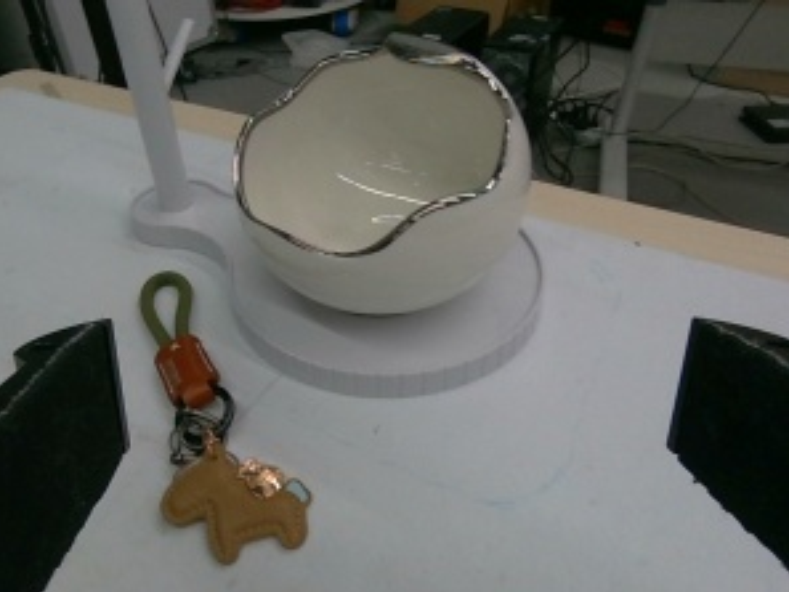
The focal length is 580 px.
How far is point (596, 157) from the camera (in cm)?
172.1
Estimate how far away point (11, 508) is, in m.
0.06
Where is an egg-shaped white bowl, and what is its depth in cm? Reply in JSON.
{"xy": [383, 155], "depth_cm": 30.7}
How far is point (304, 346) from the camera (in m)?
0.27
